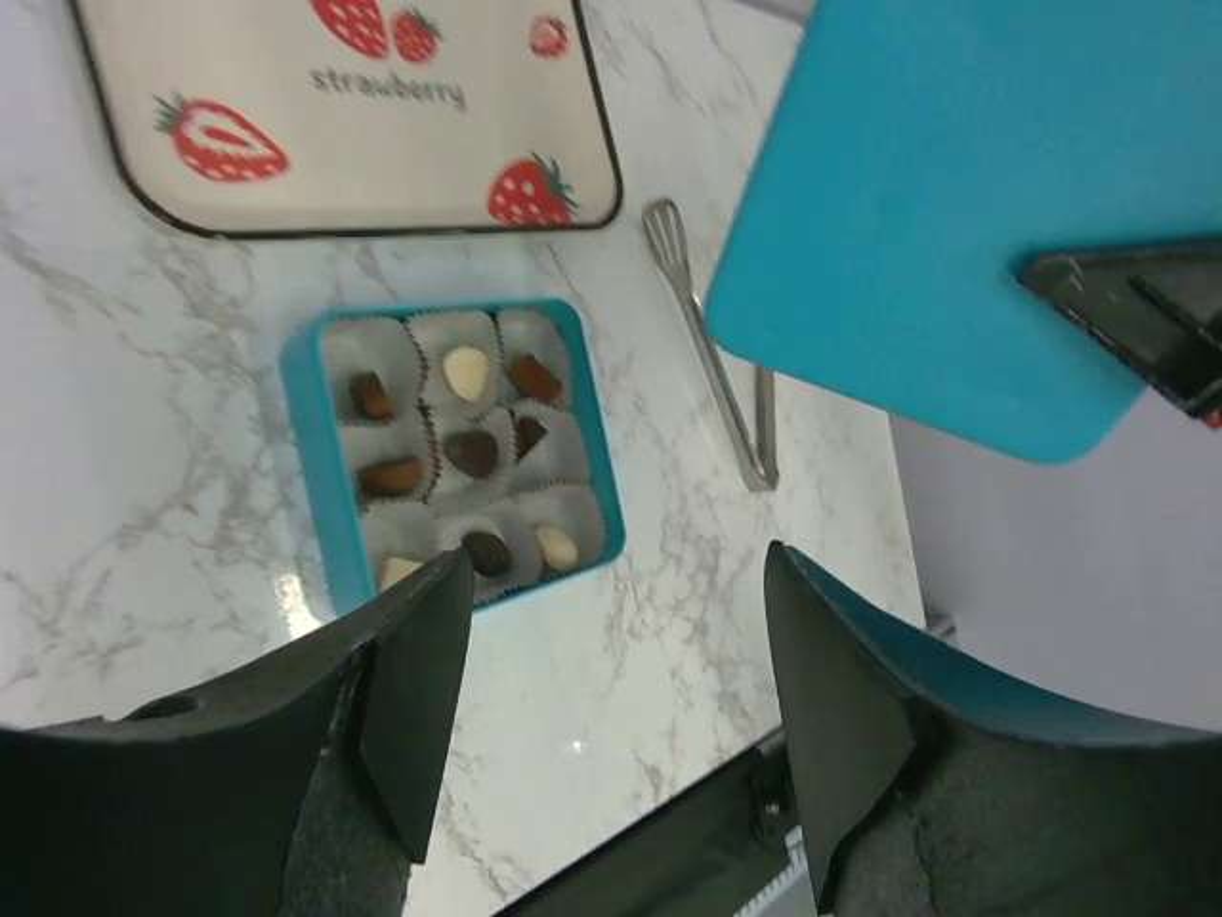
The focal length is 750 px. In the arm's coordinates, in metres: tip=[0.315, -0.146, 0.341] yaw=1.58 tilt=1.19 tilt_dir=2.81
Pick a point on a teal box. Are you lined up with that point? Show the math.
Teal box: at (316, 419)
Where the gripper would land, going straight down: (230, 584)
Gap right in the image: about 0.026 m
Gap up in the image: about 0.088 m
Image right, in the arm's axes = (cos(yaw), sin(yaw)) = (cos(1.58), sin(1.58)) = (-0.009, 1.000)
Image up, in the arm's axes = (-sin(yaw), cos(yaw)) = (-1.000, -0.009)
Move = gap right * image right + gap up * image up = 0.026 * (-0.009, 1.000) + 0.088 * (-1.000, -0.009) = (-0.088, 0.025) m
Target = tip + move = (0.315, -0.146) + (-0.088, 0.025) = (0.227, -0.121) m
Distance to move = sqrt((-0.088)^2 + 0.025^2) = 0.091 m
Lined up (within 0.02 m)? 0.091 >= 0.02, so no
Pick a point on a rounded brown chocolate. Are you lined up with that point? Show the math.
Rounded brown chocolate: at (489, 553)
Where the gripper would land, going straight down: (230, 584)
Gap right in the image: about 0.150 m
Gap up in the image: about 0.023 m
Image right, in the arm's axes = (cos(yaw), sin(yaw)) = (cos(1.58), sin(1.58)) = (-0.009, 1.000)
Image up, in the arm's axes = (-sin(yaw), cos(yaw)) = (-1.000, -0.009)
Move = gap right * image right + gap up * image up = 0.150 * (-0.009, 1.000) + 0.023 * (-1.000, -0.009) = (-0.024, 0.150) m
Target = tip + move = (0.315, -0.146) + (-0.024, 0.150) = (0.291, 0.004) m
Distance to move = sqrt((-0.024)^2 + 0.150^2) = 0.152 m
Lined up (within 0.02 m)? 0.152 >= 0.02, so no
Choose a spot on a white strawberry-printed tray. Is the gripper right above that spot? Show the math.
White strawberry-printed tray: at (291, 115)
Where the gripper would land, going straight down: (230, 584)
Gap right in the image: about 0.006 m
Gap up in the image: about 0.279 m
Image right, in the arm's axes = (cos(yaw), sin(yaw)) = (cos(1.58), sin(1.58)) = (-0.009, 1.000)
Image up, in the arm's axes = (-sin(yaw), cos(yaw)) = (-1.000, -0.009)
Move = gap right * image right + gap up * image up = 0.006 * (-0.009, 1.000) + 0.279 * (-1.000, -0.009) = (-0.279, 0.003) m
Target = tip + move = (0.315, -0.146) + (-0.279, 0.003) = (0.036, -0.143) m
Distance to move = sqrt((-0.279)^2 + 0.003^2) = 0.279 m
Lined up (within 0.02 m)? 0.279 >= 0.02, so no
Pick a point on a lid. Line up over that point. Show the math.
Lid: at (957, 138)
Where the gripper would land, going straight down: (230, 584)
Gap right in the image: about 0.150 m
Gap up in the image: about 0.153 m
Image right, in the arm's axes = (cos(yaw), sin(yaw)) = (cos(1.58), sin(1.58)) = (-0.009, 1.000)
Image up, in the arm's axes = (-sin(yaw), cos(yaw)) = (-1.000, -0.009)
Move = gap right * image right + gap up * image up = 0.150 * (-0.009, 1.000) + 0.153 * (-1.000, -0.009) = (-0.154, 0.149) m
Target = tip + move = (0.315, -0.146) + (-0.154, 0.149) = (0.161, 0.003) m
Distance to move = sqrt((-0.154)^2 + 0.149^2) = 0.214 m
Already lined up (within 0.02 m)? 0.214 >= 0.02, so no
